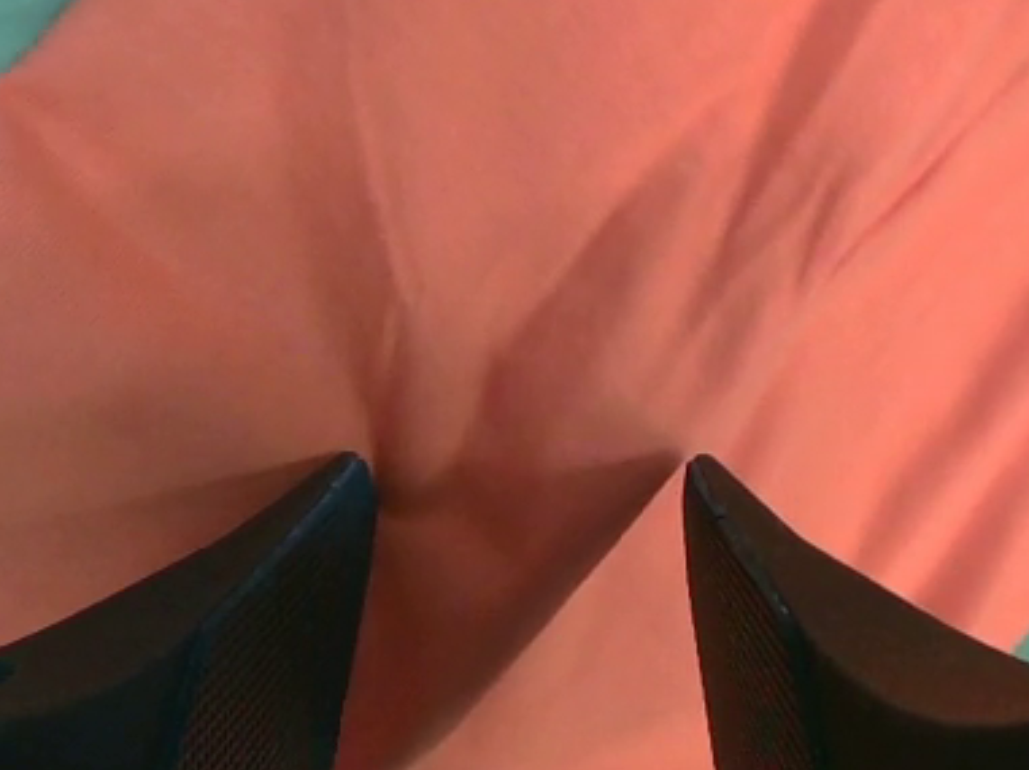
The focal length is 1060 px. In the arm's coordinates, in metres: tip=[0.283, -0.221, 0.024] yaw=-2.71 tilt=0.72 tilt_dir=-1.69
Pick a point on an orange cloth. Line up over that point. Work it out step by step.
Orange cloth: at (854, 90)
Going straight down, the gripper lands at: (479, 442)
Error right in the picture ≈ 0.067 m
Error up in the picture ≈ 0.052 m
Picture right, in the arm's axes = (cos(yaw), sin(yaw)) = (cos(-2.71), sin(-2.71)) = (-0.908, -0.418)
Picture up, in the arm's axes = (-sin(yaw), cos(yaw)) = (0.418, -0.908)
Move = error right × picture right + error up × picture up = 0.067 × (-0.908, -0.418) + 0.052 × (0.418, -0.908) = (-0.039, -0.075) m
Goal = tip + move = (0.283, -0.221) + (-0.039, -0.075) = (0.244, -0.296) m
Distance to move = √((-0.039)² + (-0.075)²) = 0.085 m
Already lined up (within 0.02 m)? 0.085 ≥ 0.02, so no
